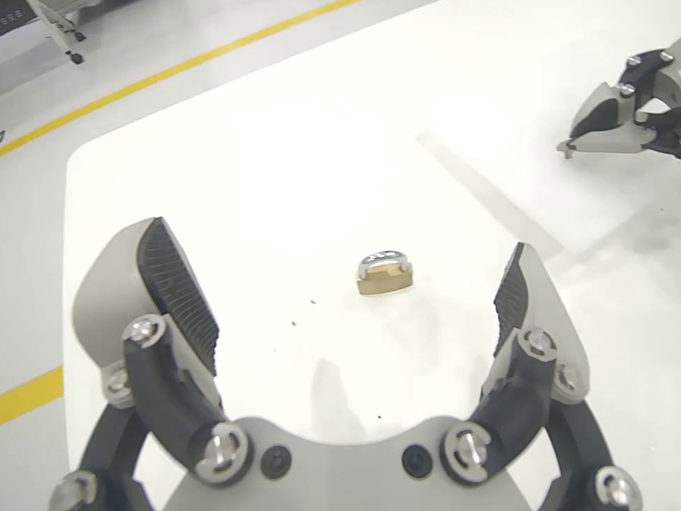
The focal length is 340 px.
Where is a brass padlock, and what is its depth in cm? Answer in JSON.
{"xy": [384, 274], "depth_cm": 24.6}
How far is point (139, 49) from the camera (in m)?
2.206
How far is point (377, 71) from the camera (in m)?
0.419
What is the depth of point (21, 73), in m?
2.309
